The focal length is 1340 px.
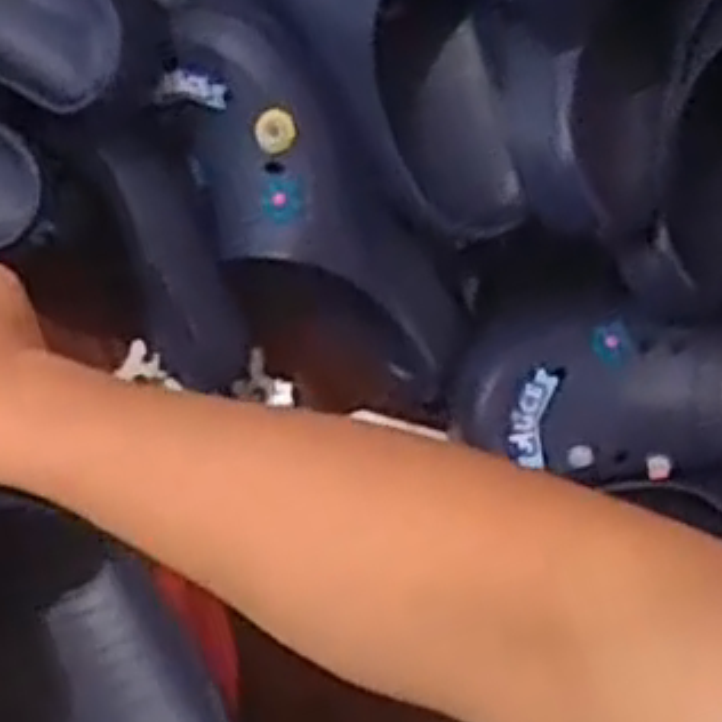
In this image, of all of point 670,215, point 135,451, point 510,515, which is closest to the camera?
point 510,515

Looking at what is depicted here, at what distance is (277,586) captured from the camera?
0.432 m

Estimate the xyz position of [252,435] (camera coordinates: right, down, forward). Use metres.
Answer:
(-0.037, 0.025, 0.452)

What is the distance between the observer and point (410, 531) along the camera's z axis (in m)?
0.406

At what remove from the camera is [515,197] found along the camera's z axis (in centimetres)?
77.5

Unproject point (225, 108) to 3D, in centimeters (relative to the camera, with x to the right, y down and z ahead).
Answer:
(-8.2, -15.2, 81.3)

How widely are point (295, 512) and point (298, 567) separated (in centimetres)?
1.8

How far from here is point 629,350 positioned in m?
0.827

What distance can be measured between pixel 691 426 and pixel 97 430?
1.525ft

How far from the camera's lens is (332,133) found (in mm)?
821

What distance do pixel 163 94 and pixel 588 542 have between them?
0.519 m

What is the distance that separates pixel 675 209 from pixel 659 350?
86 mm

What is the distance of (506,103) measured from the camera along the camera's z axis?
0.773m

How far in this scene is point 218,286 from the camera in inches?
33.41

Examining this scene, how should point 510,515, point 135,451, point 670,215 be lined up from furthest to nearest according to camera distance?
point 670,215 → point 135,451 → point 510,515

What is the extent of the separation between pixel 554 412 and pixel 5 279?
0.398 metres

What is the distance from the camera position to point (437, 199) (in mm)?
780

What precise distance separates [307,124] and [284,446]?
0.410 metres

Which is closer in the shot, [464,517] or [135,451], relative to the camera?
[464,517]

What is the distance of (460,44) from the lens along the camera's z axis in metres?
0.775

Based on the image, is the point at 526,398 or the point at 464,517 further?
the point at 526,398

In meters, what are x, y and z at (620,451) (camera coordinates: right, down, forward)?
(0.160, 0.056, 0.837)

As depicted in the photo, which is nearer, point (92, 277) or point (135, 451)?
point (135, 451)
